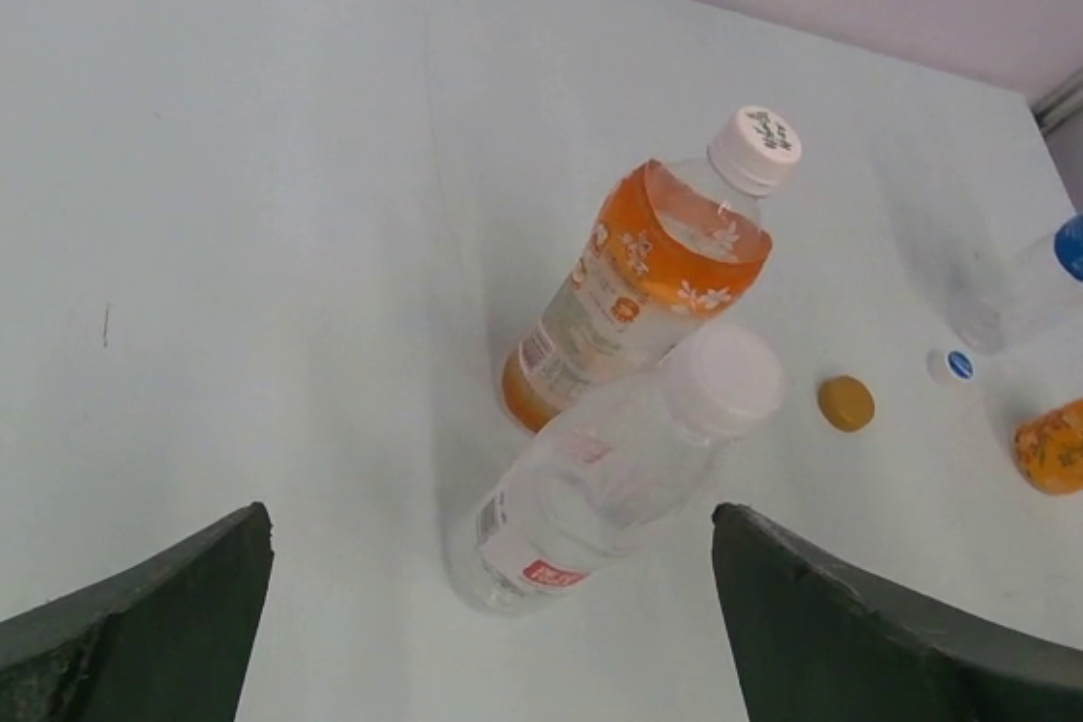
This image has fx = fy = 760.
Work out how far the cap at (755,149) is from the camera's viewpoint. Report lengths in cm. Looks like 26.6 centimeters.
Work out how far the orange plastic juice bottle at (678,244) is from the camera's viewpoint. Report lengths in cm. Looks like 29.7 centimeters.
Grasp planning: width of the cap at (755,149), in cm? I'd estimate 3.1 centimeters.
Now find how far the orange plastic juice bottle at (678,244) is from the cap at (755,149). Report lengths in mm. Looks like 45 millimeters.
